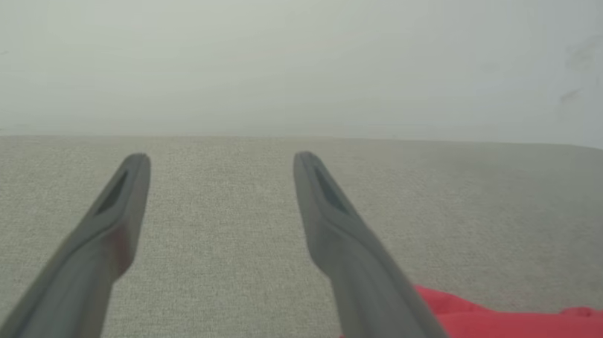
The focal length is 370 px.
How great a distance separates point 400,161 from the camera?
0.479 m

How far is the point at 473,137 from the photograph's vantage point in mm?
801

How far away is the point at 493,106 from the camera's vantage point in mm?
772

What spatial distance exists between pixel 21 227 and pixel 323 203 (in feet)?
1.009

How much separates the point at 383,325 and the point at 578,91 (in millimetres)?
920

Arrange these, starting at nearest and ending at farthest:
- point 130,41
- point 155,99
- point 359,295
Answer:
point 359,295 → point 130,41 → point 155,99

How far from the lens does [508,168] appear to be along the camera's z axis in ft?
1.663

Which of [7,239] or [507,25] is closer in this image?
[7,239]

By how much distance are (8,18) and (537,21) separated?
2.929ft

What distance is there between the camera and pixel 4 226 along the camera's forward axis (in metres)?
0.273

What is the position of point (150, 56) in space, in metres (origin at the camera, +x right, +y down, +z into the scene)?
(-0.249, -0.187, 0.563)

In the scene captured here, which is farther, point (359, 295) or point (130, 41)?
point (130, 41)

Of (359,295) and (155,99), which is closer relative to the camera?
(359,295)

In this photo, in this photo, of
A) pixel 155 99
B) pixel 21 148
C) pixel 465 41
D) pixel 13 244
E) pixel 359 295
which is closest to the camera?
pixel 359 295

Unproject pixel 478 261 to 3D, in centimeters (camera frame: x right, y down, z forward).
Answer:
(14.7, 7.7, 34.4)

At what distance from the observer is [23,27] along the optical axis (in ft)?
1.607

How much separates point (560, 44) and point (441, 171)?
463 mm

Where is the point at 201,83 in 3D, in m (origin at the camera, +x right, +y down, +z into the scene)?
(-0.173, -0.150, 0.608)

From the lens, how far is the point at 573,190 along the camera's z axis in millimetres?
482

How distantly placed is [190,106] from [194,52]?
100 mm

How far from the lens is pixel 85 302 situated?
0.204 feet

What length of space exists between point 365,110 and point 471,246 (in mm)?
396

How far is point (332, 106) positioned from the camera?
27.23 inches
